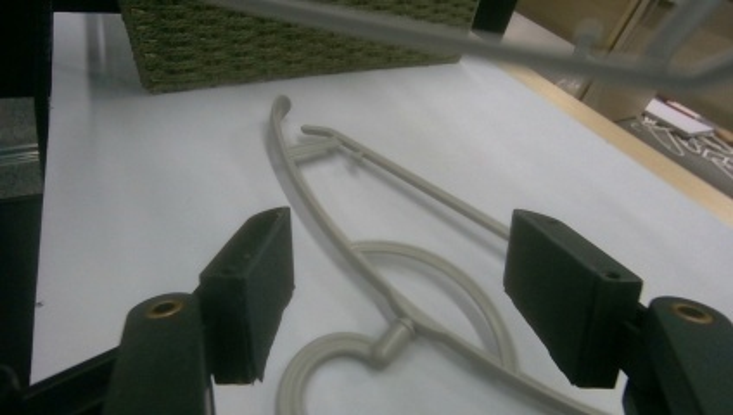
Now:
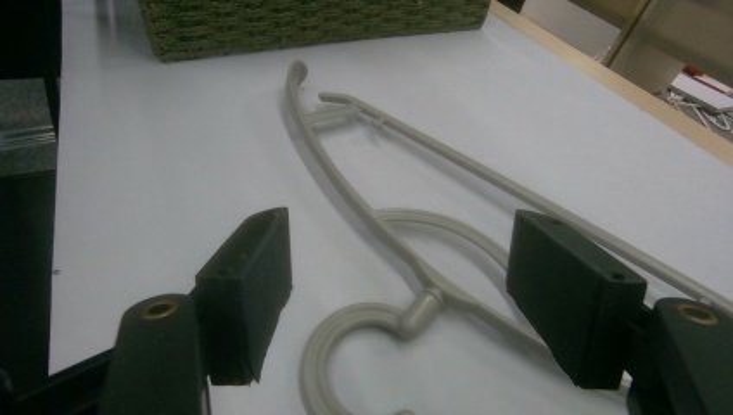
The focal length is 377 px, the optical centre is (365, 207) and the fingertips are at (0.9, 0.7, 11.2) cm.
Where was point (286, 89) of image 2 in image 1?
[269, 121]
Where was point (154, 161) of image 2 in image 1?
[140, 190]
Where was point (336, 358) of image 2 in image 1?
[311, 387]
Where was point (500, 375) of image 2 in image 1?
[467, 402]
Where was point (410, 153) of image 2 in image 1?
[388, 185]
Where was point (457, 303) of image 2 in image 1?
[427, 332]
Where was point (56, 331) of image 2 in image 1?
[38, 357]
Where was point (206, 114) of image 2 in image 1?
[192, 146]
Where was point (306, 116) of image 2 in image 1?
[289, 149]
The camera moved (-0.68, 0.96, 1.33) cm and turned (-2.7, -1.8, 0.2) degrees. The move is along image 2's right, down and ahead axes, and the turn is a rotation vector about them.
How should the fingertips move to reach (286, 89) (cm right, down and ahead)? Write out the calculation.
In image 1: (269, 121)
Lens distortion: small, but the shift is too small to rely on once the turn is undone
Depth ≈ 32.1 cm
Right of the camera = (x − centre x) × depth / focal length = (286 − 365) × 32.1 / 377 = -6.7 cm
Down from the camera = (y − centre y) × depth / focal length = (89 − 207) × 32.1 / 377 = -10.0 cm
From the fingertips = (right, down, depth) − fingertips = (-6.7, -10.0, 32.1) − (0.9, 0.7, 11.2) = (-7.6, -10.7, 20.9) cm
Would the fingertips close on that exact spot? no
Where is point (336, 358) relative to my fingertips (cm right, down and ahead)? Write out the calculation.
In image 1: (311, 387)
Lens distortion: small
With the camera's turn undone = (311, 387) rotated by (2.7, 1.8, -0.2) degrees = (325, 365)
Shift in x = 325 − 336 = -11 px
Pixels from centre = 325 − 365 = -40 px
Depth = (focal length × move right − pixels from centre × move ahead) / shift = (377 × (-0.68) − (-40) × 1.33) / (-11) = (-256.36 − (-53.2)) / (-11) = -203.16 / (-11) = 18.5 cm
Right of the camera = (x − centre x) × depth / focal length = (336 − 365) × 18.5 / 377 = -1.4 cm
Down from the camera = (y − centre y) × depth / focal length = (358 − 207) × 18.5 / 377 = 7.4 cm
From the fingertips = (right, down, depth) − fingertips = (-1.4, 7.4, 18.5) − (0.9, 0.7, 11.2) = (-2.3, 6.7, 7.3) cm
Would the fingertips close on that exact spot? no
